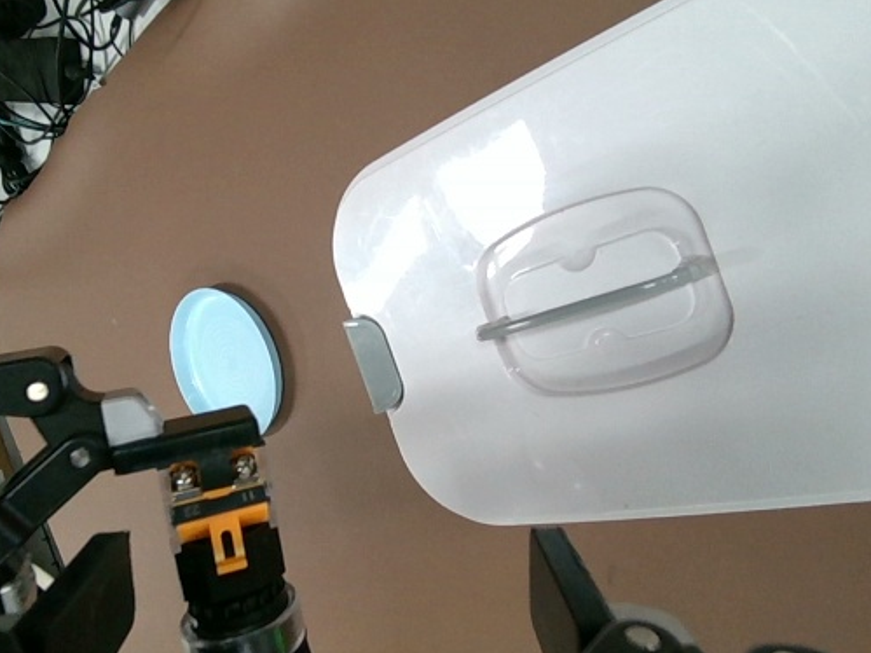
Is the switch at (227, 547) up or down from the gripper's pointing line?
Move the gripper down.

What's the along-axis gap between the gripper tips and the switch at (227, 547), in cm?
11 centimeters forward.

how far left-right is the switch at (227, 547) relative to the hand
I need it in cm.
Maybe 5 centimeters to the left.

